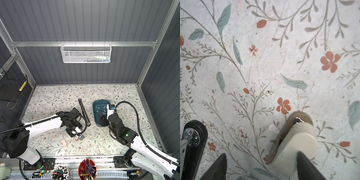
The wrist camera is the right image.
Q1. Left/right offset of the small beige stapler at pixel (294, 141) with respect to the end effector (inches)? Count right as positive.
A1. 1.1

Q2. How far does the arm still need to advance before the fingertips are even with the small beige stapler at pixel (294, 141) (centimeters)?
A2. 0.6

